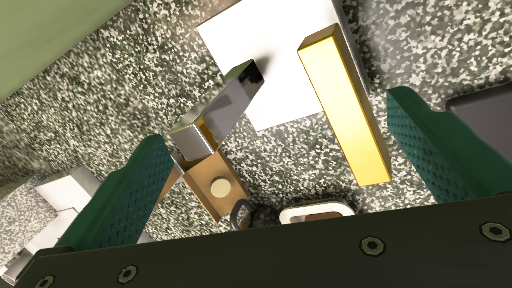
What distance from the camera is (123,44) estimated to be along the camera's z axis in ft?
1.340

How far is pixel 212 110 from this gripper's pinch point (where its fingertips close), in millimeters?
100

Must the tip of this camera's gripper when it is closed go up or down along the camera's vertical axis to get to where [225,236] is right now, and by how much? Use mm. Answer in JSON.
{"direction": "down", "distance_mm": 28}

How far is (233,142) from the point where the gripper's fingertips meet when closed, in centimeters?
29.7

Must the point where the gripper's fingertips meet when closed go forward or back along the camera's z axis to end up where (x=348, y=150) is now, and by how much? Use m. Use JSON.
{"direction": "forward", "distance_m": 0.110}

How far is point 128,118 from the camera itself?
1.600 feet

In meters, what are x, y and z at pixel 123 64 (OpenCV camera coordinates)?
(-0.187, -0.112, 0.428)

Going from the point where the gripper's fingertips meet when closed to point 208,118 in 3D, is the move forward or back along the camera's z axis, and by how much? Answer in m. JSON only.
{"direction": "forward", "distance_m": 0.082}

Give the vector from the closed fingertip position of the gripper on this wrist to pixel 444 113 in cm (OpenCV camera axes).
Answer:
(6.0, -0.4, -4.3)

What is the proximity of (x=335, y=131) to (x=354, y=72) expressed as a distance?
0.050 meters

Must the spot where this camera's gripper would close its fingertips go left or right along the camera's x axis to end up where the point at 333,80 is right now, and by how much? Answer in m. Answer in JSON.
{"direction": "right", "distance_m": 0.052}

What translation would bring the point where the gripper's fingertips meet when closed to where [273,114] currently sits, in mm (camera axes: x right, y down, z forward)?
(13, -27, 203)

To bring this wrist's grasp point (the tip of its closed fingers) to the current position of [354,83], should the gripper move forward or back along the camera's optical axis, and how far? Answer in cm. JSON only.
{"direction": "forward", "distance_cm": 7.9}

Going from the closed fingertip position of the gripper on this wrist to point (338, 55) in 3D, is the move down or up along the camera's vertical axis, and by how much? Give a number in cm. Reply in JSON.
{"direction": "up", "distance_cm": 5.7}

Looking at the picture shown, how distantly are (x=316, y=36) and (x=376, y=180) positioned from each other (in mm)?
136

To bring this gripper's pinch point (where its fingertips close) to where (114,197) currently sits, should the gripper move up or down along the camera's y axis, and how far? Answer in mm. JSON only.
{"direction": "down", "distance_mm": 28}

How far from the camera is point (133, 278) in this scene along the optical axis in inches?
2.50

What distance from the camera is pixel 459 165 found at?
0.285 ft

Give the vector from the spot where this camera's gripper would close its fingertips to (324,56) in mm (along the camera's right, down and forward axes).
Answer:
(43, -57, 71)

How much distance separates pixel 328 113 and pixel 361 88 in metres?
0.035
